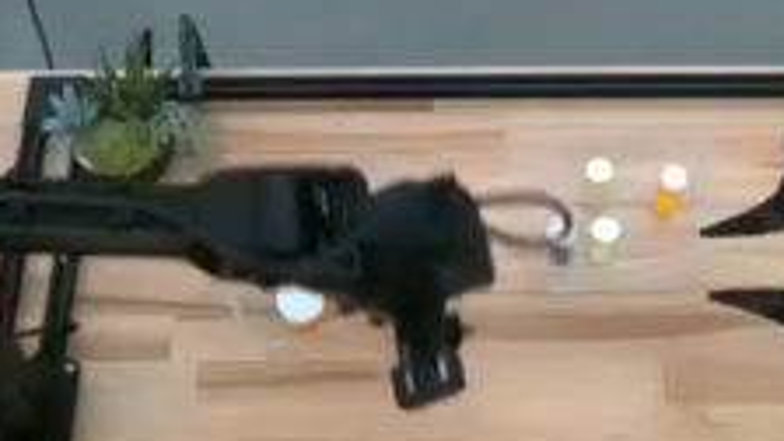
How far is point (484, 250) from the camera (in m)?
0.816
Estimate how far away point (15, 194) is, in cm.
66.8
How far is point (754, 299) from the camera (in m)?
0.850
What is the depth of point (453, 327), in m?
0.863
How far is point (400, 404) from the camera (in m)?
0.832
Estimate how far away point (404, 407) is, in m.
0.832
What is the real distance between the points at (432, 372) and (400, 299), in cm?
5.9
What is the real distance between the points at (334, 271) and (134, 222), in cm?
12.7
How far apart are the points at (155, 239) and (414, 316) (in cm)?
22.2
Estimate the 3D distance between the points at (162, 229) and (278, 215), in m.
0.071
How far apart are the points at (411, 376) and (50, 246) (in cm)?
27.4
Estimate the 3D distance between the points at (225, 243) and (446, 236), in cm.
14.1
